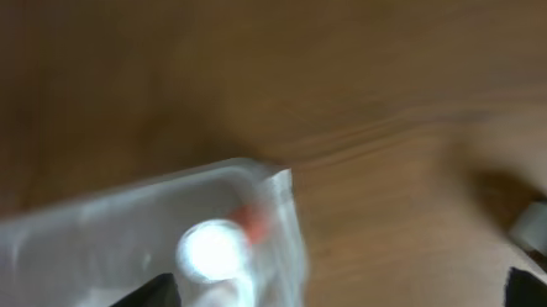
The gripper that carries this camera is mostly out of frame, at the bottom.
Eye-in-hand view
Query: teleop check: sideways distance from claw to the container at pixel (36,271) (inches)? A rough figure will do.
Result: Best guess: 11 inches to the left.
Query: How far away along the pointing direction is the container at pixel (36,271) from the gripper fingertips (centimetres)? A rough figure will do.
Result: 23 centimetres from the fingertips.
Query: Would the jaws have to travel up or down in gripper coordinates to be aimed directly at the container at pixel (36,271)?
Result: It's down.
